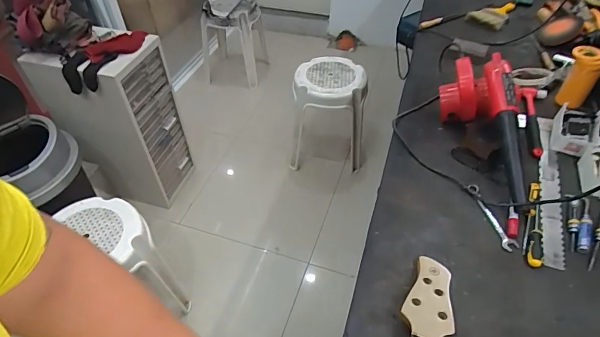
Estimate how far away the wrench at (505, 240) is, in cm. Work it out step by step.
Opposite edges: (467, 185), (513, 251)
Actual span across the line of sight ≈ 15.5 cm
Span in pixels = √((513 − 467)² + (251 − 185)²) = 80 px
Focal length ≈ 390 px
Distance from the camera = focal length × actual span / span in pixels = 390 × 15.5 / 80 = 75.6 cm
